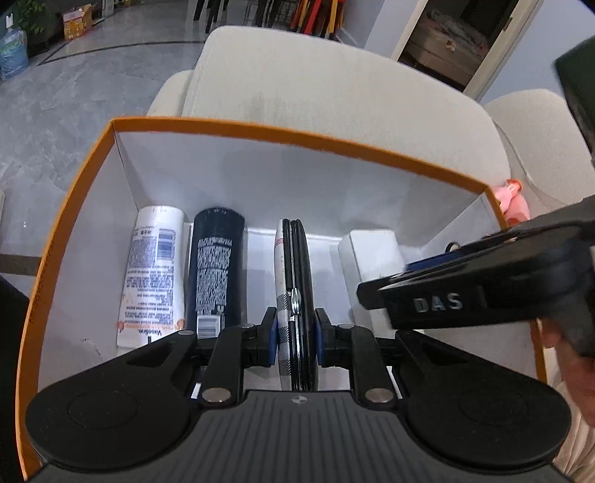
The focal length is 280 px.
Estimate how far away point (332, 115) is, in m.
0.317
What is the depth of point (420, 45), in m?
2.029
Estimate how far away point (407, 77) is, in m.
0.350
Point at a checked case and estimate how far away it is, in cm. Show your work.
Pixel: (293, 297)
Opposite edges: (276, 306), (313, 304)
Apparent size = √((313 - 276)² + (306 - 304)²) = 37 px
Physical size ≈ 1.8 cm
Distance = focal length · physical size / apparent size = 280 · 1.8 / 37 = 13.6 cm
